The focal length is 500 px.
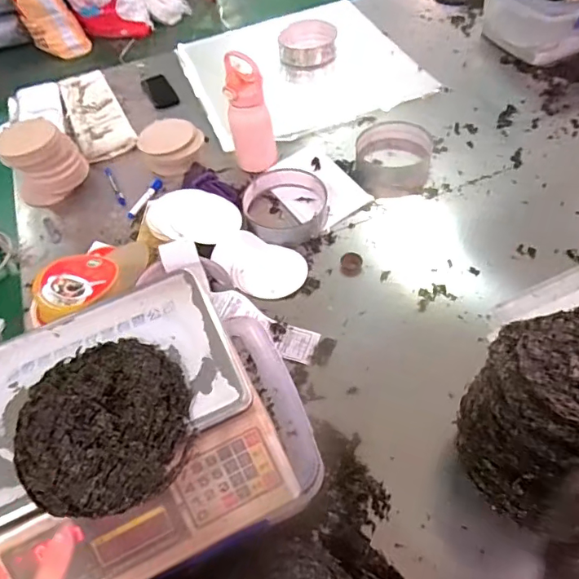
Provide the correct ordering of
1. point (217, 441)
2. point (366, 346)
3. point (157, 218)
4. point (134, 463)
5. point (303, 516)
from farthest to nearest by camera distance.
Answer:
point (157, 218)
point (366, 346)
point (303, 516)
point (217, 441)
point (134, 463)

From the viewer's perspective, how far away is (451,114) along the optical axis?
127.5 cm

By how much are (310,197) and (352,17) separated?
2.582 ft

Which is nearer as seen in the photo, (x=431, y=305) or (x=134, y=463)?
(x=134, y=463)

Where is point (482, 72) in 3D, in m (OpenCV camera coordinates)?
(0.526, -0.590, 1.377)

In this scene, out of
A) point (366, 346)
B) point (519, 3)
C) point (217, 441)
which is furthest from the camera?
point (519, 3)

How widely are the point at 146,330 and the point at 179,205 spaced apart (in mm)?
501

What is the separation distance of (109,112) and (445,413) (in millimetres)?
1129

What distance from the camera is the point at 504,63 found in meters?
1.40

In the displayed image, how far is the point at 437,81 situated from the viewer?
1.36 metres

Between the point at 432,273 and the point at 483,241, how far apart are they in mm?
146

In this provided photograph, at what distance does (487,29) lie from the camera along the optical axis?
1.46 m

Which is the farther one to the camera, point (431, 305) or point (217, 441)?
point (431, 305)

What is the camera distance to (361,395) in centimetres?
83.0

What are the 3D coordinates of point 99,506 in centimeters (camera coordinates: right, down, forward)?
(-18.0, 20.6, 47.2)

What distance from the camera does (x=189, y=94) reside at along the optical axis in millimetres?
1414

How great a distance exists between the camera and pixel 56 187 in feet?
3.71

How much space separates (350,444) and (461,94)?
99.9cm

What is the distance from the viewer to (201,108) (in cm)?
137.5

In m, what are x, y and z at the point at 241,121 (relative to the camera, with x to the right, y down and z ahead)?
(-0.105, -0.371, 1.119)

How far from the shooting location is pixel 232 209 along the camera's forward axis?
106.9cm

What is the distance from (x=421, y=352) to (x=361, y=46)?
40.31 inches
